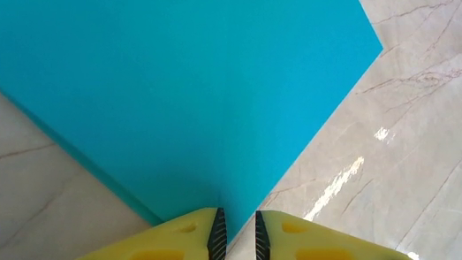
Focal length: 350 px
1. How far away from the viewer does the blue sheet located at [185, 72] sit?
3 inches
2. wrist camera: gripper needs up or down to point at the blue sheet?
Up
3. Would you say the blue sheet is left or right of the gripper?
Left
